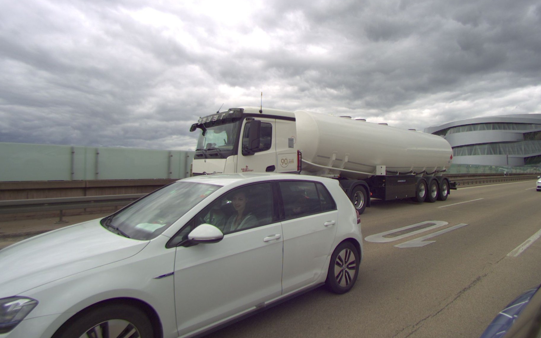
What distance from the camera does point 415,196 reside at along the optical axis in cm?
1298

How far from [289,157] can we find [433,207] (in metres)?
7.03

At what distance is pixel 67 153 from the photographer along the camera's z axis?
8748 mm

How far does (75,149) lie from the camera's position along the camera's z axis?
29.1 feet

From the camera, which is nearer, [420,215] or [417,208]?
[420,215]

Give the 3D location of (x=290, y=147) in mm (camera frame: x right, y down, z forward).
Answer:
(529, -565, 7985)

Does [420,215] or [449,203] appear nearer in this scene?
[420,215]

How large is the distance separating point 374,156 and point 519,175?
43.7 metres

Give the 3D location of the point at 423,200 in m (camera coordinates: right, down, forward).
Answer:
(6.68, 1.33, 12.90)

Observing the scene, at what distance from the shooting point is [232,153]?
712 centimetres

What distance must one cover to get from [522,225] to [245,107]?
312 inches

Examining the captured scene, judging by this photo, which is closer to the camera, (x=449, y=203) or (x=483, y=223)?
(x=483, y=223)

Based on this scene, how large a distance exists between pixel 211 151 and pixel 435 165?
11.4 meters

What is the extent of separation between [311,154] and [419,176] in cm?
640

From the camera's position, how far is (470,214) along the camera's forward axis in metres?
9.69

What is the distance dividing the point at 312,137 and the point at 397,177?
174 inches

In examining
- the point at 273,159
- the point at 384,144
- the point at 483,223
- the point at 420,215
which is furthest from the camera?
the point at 384,144

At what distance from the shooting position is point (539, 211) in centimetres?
1040

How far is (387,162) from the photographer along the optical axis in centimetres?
1144

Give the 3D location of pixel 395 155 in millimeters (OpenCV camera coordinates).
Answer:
(4894, -527, 11549)

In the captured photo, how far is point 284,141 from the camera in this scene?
311 inches

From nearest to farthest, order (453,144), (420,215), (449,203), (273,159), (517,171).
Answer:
(273,159) < (420,215) < (449,203) < (453,144) < (517,171)

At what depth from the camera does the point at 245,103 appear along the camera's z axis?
7.07 m
